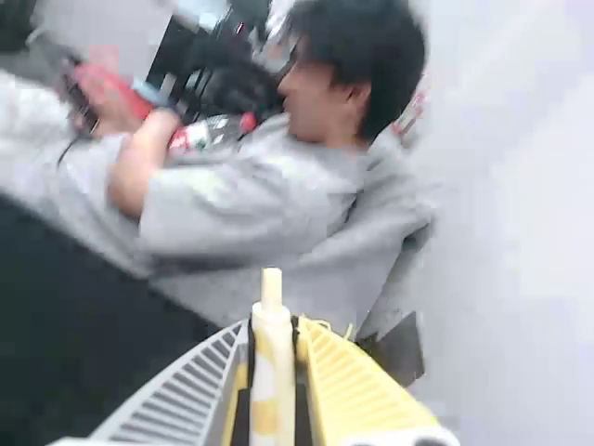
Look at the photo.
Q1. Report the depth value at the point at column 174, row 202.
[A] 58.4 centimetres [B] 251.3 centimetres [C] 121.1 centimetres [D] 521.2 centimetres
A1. A

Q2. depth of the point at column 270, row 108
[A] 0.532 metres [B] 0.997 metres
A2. B

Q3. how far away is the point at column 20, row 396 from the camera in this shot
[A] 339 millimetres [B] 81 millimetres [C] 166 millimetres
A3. A

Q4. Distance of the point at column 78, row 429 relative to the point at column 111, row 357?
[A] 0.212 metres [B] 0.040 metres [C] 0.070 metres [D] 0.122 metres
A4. C

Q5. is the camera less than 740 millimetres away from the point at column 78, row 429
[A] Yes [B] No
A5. A

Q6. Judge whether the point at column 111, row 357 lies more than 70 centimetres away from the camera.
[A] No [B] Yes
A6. A

